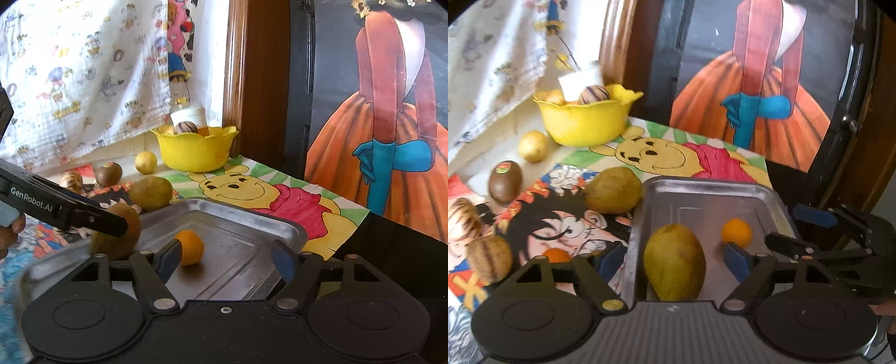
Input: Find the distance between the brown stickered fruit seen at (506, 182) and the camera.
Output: 19.7 cm
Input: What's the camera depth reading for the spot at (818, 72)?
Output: 50.1 cm
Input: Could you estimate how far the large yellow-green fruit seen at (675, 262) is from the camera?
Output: 14.9 cm
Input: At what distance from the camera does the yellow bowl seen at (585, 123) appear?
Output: 30.7 cm
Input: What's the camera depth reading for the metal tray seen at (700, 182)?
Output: 29.9 cm
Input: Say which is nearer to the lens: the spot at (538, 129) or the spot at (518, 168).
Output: the spot at (518, 168)
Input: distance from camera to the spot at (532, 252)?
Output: 17.1 cm
